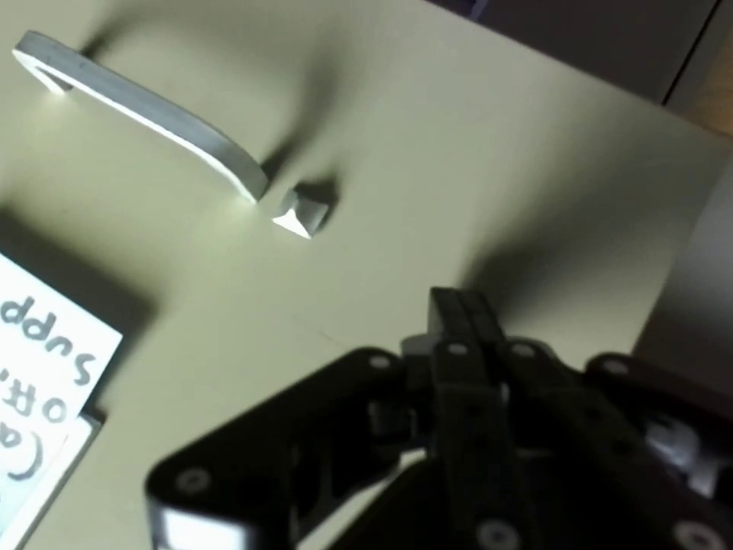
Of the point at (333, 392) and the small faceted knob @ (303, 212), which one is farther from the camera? small faceted knob @ (303, 212)
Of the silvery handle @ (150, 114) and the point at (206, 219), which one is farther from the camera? point at (206, 219)
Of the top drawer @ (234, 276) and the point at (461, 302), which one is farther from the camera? top drawer @ (234, 276)
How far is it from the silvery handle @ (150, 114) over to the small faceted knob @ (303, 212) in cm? 6.1
